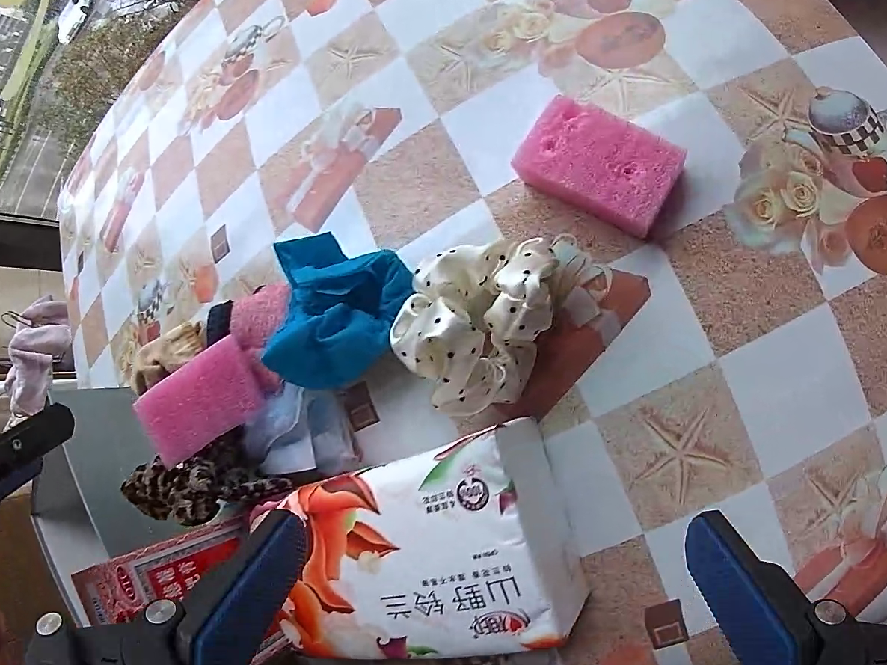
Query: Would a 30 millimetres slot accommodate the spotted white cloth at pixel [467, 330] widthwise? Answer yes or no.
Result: No
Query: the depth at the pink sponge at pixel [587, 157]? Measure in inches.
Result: 7.4 inches
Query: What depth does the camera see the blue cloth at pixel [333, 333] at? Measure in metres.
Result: 0.207 metres
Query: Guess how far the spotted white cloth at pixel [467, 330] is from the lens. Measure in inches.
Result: 6.8 inches
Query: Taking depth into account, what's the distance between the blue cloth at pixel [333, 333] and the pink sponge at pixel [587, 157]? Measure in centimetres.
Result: 14.3 centimetres
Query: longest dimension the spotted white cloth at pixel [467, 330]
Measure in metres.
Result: 0.081 metres
